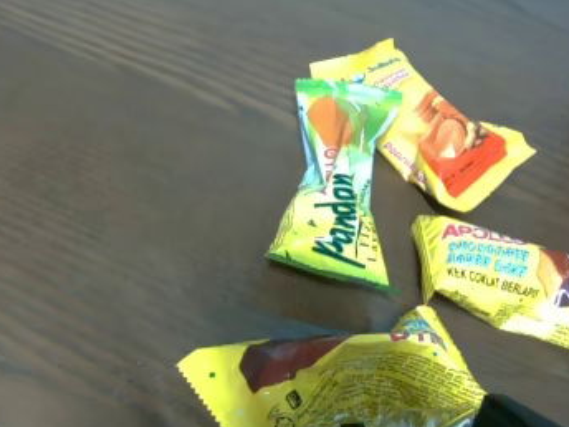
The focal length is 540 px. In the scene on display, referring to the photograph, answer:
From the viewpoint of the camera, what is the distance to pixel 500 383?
0.240 metres

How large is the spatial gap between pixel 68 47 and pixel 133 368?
0.211 meters

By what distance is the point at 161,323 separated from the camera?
220 millimetres

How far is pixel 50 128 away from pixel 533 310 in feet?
0.825

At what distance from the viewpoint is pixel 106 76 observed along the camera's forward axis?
30.8 centimetres

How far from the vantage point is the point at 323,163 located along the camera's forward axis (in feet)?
0.857

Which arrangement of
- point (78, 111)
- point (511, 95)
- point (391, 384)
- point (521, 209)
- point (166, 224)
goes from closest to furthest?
point (391, 384)
point (166, 224)
point (78, 111)
point (521, 209)
point (511, 95)

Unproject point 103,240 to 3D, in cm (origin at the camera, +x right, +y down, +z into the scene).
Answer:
(-8.3, 1.2, 23.9)

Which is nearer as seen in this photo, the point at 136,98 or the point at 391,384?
the point at 391,384

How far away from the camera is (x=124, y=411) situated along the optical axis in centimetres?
19.5

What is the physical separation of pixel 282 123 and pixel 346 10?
0.471ft

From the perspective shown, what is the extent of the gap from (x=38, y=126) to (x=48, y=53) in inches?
2.50

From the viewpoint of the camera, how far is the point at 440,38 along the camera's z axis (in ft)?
1.351

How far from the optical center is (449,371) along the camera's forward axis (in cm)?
19.4

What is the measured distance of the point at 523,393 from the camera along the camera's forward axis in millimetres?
240

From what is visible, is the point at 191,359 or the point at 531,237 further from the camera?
the point at 531,237

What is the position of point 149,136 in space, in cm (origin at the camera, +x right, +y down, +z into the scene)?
(-7.3, -4.2, 28.6)

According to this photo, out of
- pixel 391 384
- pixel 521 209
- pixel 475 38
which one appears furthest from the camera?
pixel 475 38

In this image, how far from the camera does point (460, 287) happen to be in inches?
9.79

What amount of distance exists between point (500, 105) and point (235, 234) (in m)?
0.216

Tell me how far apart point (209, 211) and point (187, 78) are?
102 mm

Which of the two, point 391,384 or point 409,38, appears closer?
point 391,384

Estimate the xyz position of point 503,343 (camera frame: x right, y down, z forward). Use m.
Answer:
(0.098, 0.059, 0.254)
